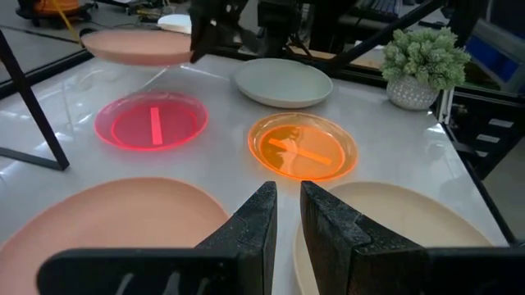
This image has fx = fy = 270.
**Question:** How far away along the pointing direction is the translucent orange plate at (299, 144) from the gripper fingertips? Answer in centimeters.
**Answer:** 27.8 centimetres

**Question:** How far laterally do the gripper fingers have to travel to be aligned with the translucent orange plate at (299, 144)? Answer in centimeters.
**Answer:** right by 4.1 centimetres

